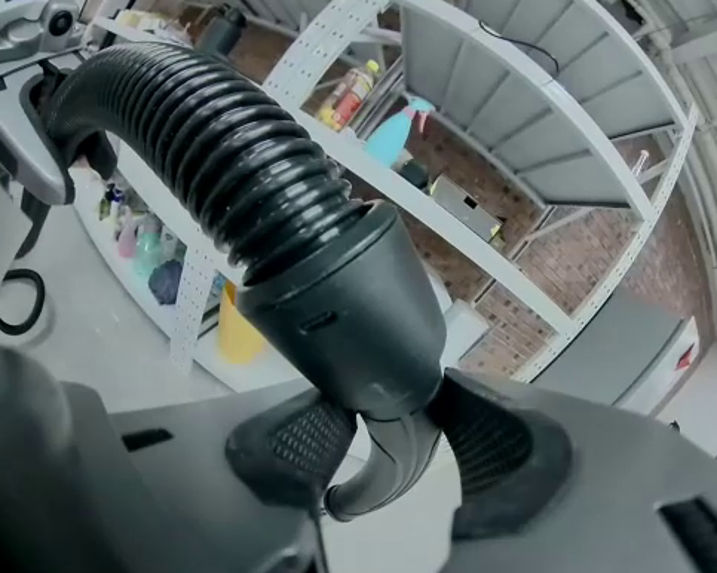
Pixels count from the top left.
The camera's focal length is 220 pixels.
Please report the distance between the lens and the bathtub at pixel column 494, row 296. Bathtub not found.
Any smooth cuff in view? Yep.
